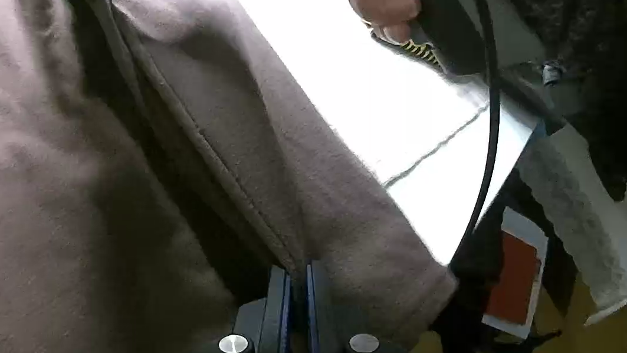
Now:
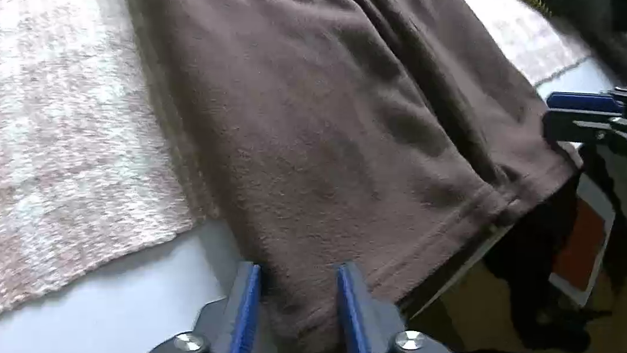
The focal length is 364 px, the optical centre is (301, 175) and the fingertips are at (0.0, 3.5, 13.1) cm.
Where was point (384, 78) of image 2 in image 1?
[156, 241]
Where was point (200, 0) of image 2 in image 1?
out of view
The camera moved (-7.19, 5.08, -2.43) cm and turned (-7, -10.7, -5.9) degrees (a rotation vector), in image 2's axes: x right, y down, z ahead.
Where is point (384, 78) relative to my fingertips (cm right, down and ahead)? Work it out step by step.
Match in image 1: (156, 241)
Lens distortion: too large to triangulate
Depth by eye ≈ 16.2 cm
Right of the camera ≈ 3.9 cm
Down from the camera ≈ -4.5 cm
From the fingertips = (right, down, depth) - fingertips = (3.9, -4.5, 16.2) - (0.0, 3.5, 13.1) = (3.9, -8.0, 3.1) cm
Between the fingers? no
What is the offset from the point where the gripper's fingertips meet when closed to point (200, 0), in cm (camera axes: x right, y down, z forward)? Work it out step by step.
Match in image 1: out of view, so can't triangulate
Depth by eye ≈ 14.7 cm
Right of the camera ≈ -4.6 cm
Down from the camera ≈ -7.9 cm
From the fingertips = (right, down, depth) - fingertips = (-4.6, -7.9, 14.7) - (0.0, 3.5, 13.1) = (-4.6, -11.4, 1.6) cm
Between the fingers? no
